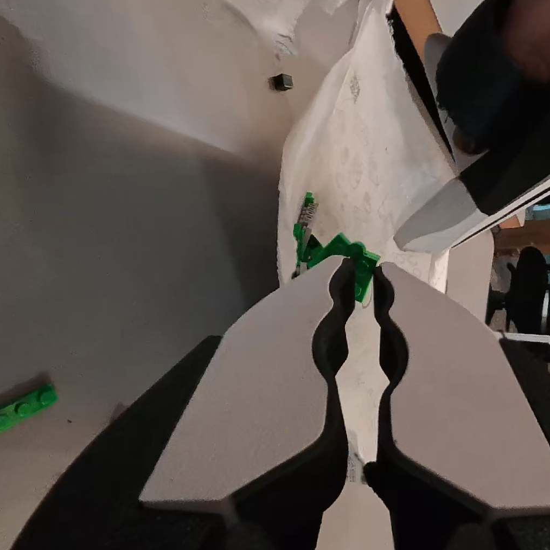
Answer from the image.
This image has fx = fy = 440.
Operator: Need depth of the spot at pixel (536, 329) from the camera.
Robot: 201.0 centimetres.
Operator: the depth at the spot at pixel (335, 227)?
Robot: That's 16.1 centimetres.
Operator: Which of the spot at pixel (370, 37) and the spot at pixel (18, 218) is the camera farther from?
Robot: It's the spot at pixel (18, 218).
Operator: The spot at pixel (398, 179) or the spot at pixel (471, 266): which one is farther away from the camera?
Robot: The spot at pixel (471, 266) sits farther back.
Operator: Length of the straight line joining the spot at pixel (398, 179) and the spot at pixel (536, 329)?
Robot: I'd say 226.6 centimetres.
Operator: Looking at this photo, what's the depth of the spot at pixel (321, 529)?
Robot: 32.0 centimetres or so.
